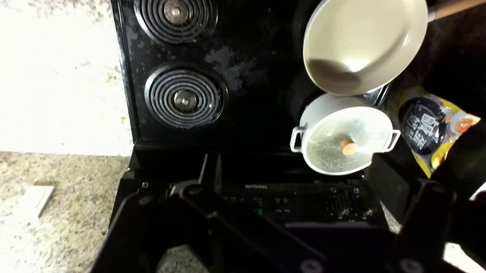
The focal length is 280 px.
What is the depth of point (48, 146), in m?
0.923
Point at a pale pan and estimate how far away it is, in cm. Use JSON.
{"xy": [364, 45], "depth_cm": 72.9}
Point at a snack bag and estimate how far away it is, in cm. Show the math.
Location: (425, 129)
Opposite edges: (397, 98), (452, 146)
Size in pixels = sqrt((452 - 397)**2 + (146 - 98)**2) = 73 px
True size ~ 20.7 cm
Distance from the camera = focal length * true size / size in pixels = 280 * 20.7 / 73 = 79.4 cm
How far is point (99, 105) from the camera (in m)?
0.843
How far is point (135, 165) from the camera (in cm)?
82.9
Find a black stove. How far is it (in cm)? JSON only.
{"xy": [258, 132], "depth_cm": 89.2}
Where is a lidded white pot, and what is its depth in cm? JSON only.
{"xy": [341, 136], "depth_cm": 78.2}
